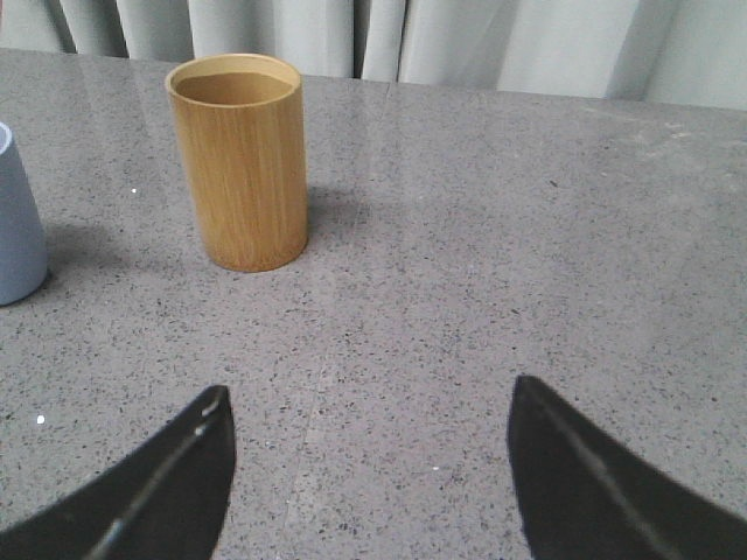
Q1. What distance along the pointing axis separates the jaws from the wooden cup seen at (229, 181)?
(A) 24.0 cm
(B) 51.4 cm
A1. (A) 24.0 cm

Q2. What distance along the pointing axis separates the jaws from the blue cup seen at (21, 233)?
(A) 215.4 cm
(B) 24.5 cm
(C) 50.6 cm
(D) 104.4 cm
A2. (B) 24.5 cm

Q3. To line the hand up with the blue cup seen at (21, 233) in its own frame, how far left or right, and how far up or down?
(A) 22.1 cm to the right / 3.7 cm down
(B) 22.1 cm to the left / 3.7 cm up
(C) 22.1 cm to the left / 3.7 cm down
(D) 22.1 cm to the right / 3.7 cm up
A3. (C) 22.1 cm to the left / 3.7 cm down

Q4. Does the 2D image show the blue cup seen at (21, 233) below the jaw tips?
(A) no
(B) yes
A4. (A) no

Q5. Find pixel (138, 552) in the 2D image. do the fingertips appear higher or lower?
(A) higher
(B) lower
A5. (A) higher

